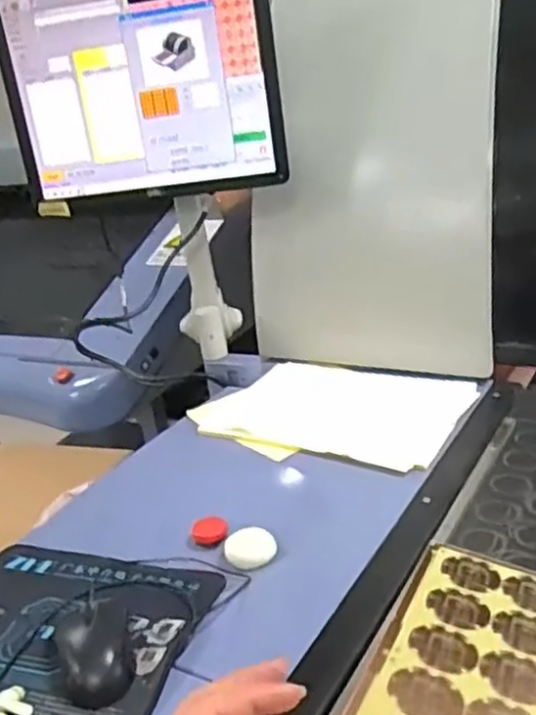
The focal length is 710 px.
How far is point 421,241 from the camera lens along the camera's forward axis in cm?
99.8

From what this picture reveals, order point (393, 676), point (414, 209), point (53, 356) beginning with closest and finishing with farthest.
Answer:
point (393, 676) < point (414, 209) < point (53, 356)

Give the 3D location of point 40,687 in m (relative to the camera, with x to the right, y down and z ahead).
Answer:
(-0.180, 0.261, 0.554)

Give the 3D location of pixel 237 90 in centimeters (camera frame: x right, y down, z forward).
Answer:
(-4.0, -35.0, 95.1)

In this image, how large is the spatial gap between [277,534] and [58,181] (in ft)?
2.035

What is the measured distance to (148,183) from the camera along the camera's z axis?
1012mm

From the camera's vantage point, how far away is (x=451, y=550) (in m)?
0.574

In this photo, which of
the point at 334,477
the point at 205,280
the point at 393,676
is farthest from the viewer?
the point at 205,280

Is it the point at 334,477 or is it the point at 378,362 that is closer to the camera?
the point at 334,477

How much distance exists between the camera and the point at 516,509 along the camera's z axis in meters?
0.704

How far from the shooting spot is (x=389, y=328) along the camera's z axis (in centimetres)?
105.0

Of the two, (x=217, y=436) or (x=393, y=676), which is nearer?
(x=393, y=676)

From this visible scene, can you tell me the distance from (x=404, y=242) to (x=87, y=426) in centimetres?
99.0

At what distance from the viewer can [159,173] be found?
1.010 metres

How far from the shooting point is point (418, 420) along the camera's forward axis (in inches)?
37.36

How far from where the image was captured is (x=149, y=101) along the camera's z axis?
3.184 ft

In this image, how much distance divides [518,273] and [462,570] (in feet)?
1.795

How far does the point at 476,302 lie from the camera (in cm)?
97.5

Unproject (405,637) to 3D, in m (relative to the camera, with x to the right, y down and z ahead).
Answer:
(0.091, 0.185, 0.464)

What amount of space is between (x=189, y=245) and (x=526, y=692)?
80.3 cm

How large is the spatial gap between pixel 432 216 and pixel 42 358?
1.062 metres

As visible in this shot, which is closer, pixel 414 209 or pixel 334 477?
pixel 334 477

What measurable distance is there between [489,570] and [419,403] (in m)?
0.454
